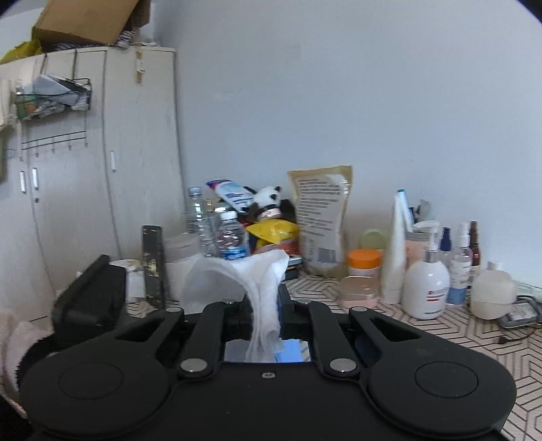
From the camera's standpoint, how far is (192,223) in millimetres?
575

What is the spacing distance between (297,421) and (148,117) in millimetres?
1283

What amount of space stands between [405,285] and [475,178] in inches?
10.12

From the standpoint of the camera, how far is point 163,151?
110.5 cm

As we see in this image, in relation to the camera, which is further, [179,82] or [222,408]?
[179,82]

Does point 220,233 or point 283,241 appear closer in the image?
point 220,233

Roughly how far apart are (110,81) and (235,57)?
610 mm

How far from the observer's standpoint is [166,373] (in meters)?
0.051

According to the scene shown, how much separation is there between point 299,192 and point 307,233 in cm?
10.0

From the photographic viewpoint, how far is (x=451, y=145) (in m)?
0.372

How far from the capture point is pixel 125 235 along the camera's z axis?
3.350 feet

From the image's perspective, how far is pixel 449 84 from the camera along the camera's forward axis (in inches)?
13.11

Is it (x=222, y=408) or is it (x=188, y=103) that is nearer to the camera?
(x=222, y=408)

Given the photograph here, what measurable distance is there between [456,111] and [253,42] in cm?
67.1

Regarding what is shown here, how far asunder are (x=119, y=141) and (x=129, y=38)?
56.0 cm

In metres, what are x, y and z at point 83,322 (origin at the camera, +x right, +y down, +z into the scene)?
(-0.103, 0.048, 0.107)

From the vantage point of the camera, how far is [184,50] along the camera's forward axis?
97.5cm

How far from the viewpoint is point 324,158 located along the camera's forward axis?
609 millimetres

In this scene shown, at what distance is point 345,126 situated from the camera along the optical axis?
21.33 inches

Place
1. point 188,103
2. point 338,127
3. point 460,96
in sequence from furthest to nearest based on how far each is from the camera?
point 188,103 → point 338,127 → point 460,96

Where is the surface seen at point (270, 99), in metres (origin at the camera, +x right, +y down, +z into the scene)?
(0.009, -0.407, 0.685)

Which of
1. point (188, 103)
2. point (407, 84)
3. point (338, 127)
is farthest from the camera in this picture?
point (188, 103)

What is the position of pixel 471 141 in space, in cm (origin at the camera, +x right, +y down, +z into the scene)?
(38.5, -17.7, 33.8)
